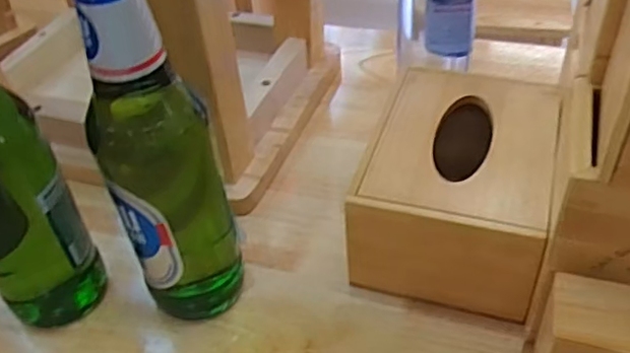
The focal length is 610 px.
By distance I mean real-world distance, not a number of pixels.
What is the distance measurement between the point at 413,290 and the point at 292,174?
16.3cm

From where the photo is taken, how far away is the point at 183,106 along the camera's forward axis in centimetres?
32.1

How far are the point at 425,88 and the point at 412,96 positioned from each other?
1.5 centimetres

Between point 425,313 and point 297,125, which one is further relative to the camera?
point 297,125

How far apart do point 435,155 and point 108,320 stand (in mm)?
256

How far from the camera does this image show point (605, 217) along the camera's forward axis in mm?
296

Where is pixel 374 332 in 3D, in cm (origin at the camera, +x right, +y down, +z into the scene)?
(4.0, 10.4, 40.4)

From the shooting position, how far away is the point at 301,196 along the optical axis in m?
0.504

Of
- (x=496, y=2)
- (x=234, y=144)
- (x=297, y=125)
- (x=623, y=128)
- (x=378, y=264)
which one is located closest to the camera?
(x=623, y=128)

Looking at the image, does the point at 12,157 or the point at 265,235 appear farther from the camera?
the point at 265,235

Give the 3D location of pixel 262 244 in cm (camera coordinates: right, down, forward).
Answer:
(-4.0, 5.3, 46.6)

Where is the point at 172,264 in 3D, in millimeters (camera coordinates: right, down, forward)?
(-88, 54, 371)

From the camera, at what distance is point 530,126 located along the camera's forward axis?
41.4cm

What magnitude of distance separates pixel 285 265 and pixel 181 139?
0.167 m

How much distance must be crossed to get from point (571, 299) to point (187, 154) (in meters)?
0.212

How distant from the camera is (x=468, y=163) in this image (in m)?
0.394

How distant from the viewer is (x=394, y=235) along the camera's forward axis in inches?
15.17

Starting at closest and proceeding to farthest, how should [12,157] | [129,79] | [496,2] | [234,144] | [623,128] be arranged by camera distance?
1. [623,128]
2. [129,79]
3. [12,157]
4. [234,144]
5. [496,2]

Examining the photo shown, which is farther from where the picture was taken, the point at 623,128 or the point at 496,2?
the point at 496,2

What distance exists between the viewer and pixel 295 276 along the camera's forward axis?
44.1 centimetres

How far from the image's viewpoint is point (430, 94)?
450 mm

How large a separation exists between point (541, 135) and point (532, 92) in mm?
48

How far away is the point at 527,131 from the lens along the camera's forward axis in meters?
0.411
